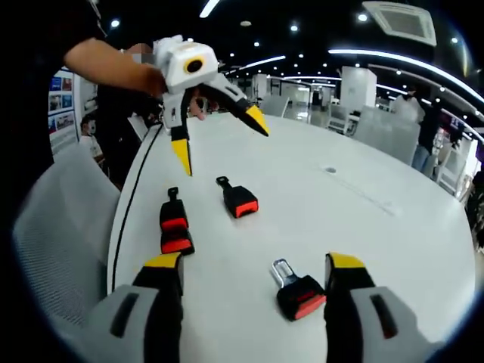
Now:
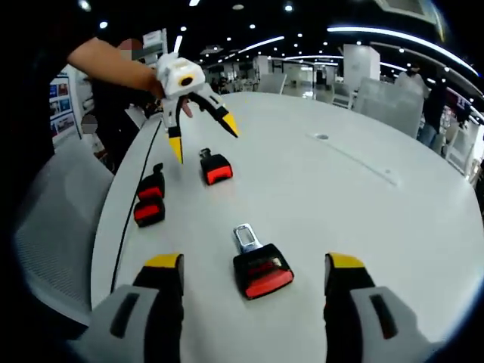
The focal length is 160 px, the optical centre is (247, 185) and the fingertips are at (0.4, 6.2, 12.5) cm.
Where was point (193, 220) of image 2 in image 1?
[226, 254]
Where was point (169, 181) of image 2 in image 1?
[189, 210]
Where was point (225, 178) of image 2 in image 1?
[251, 211]
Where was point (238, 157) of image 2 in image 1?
[257, 189]
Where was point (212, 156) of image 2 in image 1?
[234, 187]
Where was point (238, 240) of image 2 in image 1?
[276, 273]
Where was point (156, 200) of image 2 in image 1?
[183, 232]
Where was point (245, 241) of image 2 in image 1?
[282, 274]
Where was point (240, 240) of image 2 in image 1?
[278, 273]
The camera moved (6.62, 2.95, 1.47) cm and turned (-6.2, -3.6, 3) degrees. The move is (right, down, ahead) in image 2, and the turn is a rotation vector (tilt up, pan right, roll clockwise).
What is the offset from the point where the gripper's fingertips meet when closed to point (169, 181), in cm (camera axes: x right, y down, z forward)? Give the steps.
Same point in image 1: (189, 210)
Lens distortion: too large to triangulate
Estimated depth ≈ 30.1 cm
Right of the camera ≈ -16.1 cm
Down from the camera ≈ -0.7 cm
From the fingertips = (right, down, depth) - fingertips = (-16.1, -0.7, 30.1) - (0.4, 6.2, 12.5) = (-16.5, -6.9, 17.6) cm
Between the fingers? no
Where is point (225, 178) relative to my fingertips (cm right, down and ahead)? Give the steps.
Same point in image 1: (251, 211)
Lens distortion: small
Corrected for the turn = (251, 211) rotated by (6.2, 3.6, -3) degrees = (262, 193)
Disparity in x = 262 - 225 = 37 px
Pixels from centre = 262 - 247 = 15 px
Depth = (focal length * move right - pixels from centre * move ahead) / disparity = (160 * 6.62 - 15 * 1.47) / 37 = (1059.2 - 22.05) / 37 = 1037.15 / 37 = 28.0 cm
Right of the camera = (x - centre x) * depth / focal length = (225 - 247) * 28.0 / 160 = -3.9 cm
Down from the camera = (y - centre y) * depth / focal length = (178 - 185) * 28.0 / 160 = -1.2 cm
From the fingertips = (right, down, depth) - fingertips = (-3.9, -1.2, 28.0) - (0.4, 6.2, 12.5) = (-4.3, -7.4, 15.5) cm
Between the fingers? no
